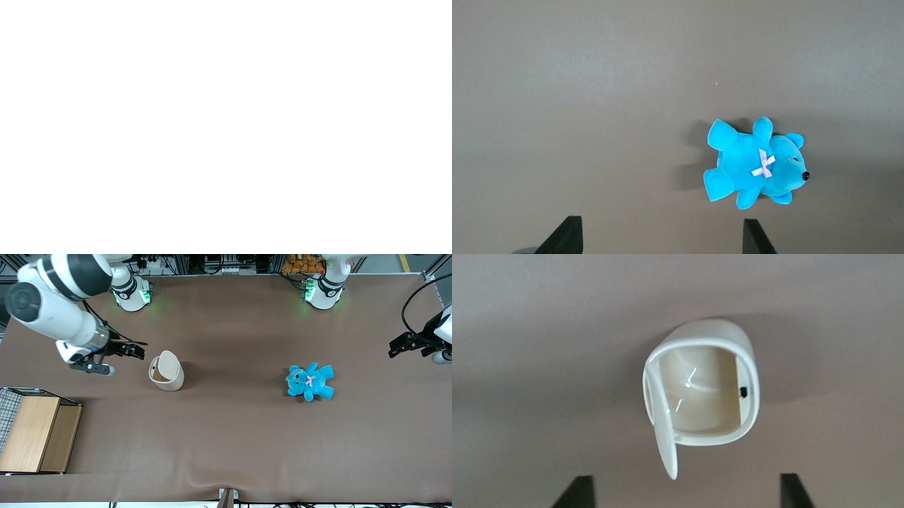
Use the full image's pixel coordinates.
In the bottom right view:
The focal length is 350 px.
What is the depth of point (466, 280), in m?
0.519
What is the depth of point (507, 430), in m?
0.596
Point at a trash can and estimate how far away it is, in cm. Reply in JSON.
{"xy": [706, 389], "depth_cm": 50.0}
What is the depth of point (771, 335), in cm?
50.1
